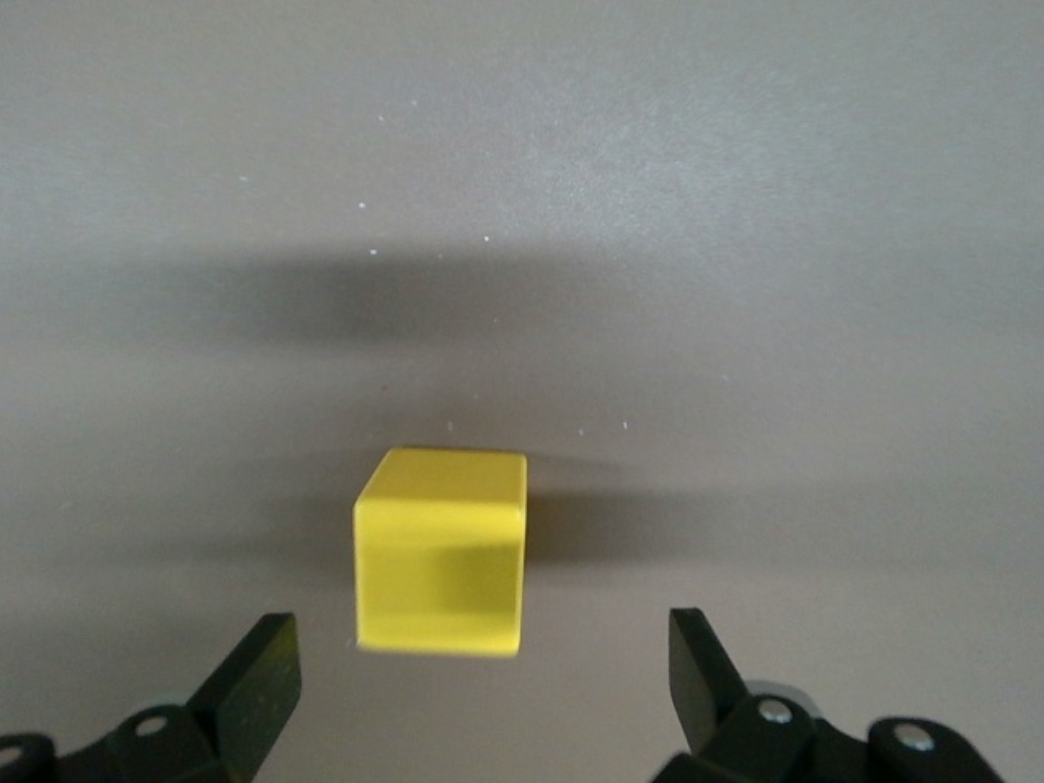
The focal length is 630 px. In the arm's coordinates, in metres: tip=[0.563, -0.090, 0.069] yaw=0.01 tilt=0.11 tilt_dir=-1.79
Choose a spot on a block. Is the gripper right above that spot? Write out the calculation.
Block: pixel (441, 513)
Where the gripper would land: (490, 577)
Offset right in the picture ≈ -0.014 m
Offset up in the picture ≈ 0.020 m
Picture right, in the arm's axes = (cos(yaw), sin(yaw)) = (cos(0.01), sin(0.01)) = (1.000, 0.010)
Picture up, in the arm's axes = (-sin(yaw), cos(yaw)) = (-0.010, 1.000)
Move = offset right × picture right + offset up × picture up = -0.014 × (1.000, 0.010) + 0.020 × (-0.010, 1.000) = (-0.014, 0.020) m
New position = tip + move = (0.563, -0.090) + (-0.014, 0.020) = (0.549, -0.070) m
Length of the move = √((-0.014)² + 0.020²) = 0.024 m
Lined up (within 0.02 m)? 0.024 ≥ 0.02, so no
